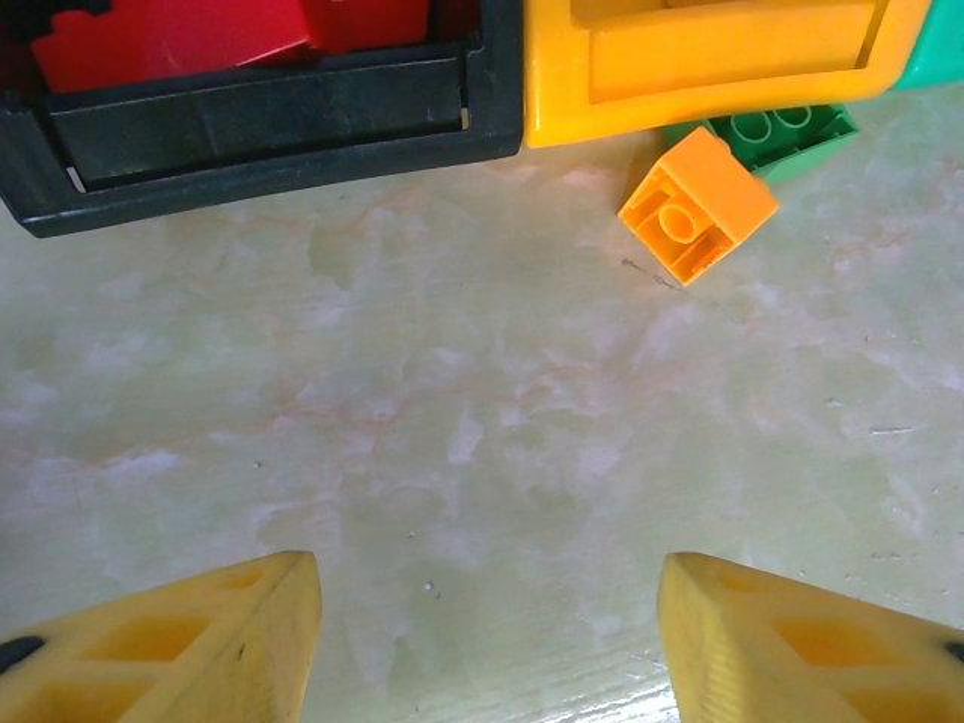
In the frame, is the black container at (256, 136) to the right or to the left of the orange container at (723, 68)? Left.
Should the gripper move down or up in the image if it needs to back off from the black container at (256, 136)? Down.
is the green lego at (784, 133) on the left or right of the robot's hand in this shot? Right.
Should the orange container at (723, 68) go down or up in the frame in order to reach the orange lego at (696, 204)? Down.
